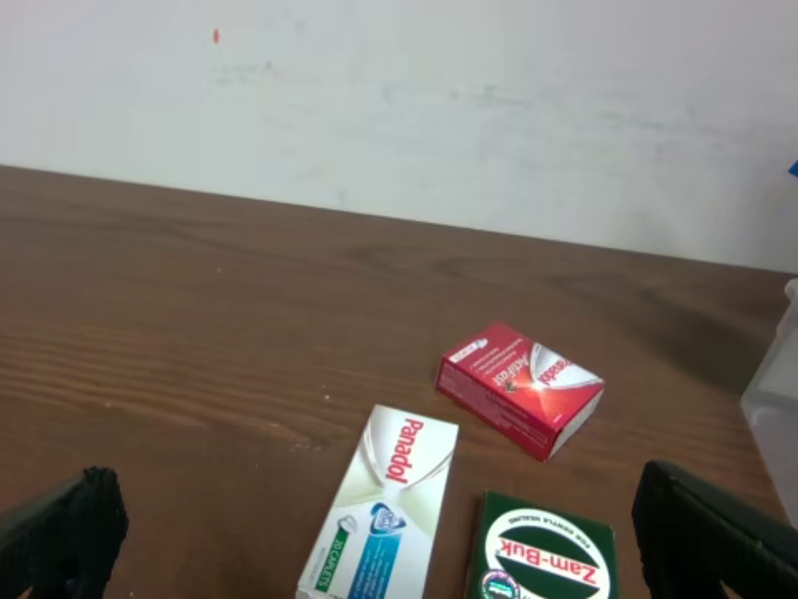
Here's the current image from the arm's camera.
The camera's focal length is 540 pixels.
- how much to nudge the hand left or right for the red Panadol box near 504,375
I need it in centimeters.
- Approximately 8.9 centimeters to the right.
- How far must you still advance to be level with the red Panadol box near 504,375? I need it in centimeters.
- About 22.0 centimeters along the axis.
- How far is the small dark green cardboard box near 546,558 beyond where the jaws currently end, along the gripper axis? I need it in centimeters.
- 9.8 centimeters along the approach axis.
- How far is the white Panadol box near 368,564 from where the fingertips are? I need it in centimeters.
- approx 15.7 centimeters
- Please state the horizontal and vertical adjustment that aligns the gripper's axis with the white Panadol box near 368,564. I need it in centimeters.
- It's 0.1 centimeters to the right and 13.1 centimeters down.
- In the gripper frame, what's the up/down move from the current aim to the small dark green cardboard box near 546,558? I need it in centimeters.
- 14.1 centimeters down in the tool frame.
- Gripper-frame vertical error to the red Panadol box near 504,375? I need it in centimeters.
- The up/down move of the end effector in its own frame that lines it up with the red Panadol box near 504,375 is 12.3 centimeters down.
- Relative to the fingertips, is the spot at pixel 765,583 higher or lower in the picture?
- The spot at pixel 765,583 is lower in the picture.
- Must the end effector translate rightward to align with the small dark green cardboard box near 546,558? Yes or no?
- Yes.
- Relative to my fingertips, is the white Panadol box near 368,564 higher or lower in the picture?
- In the picture, the white Panadol box near 368,564 appears lower than the fingertips.
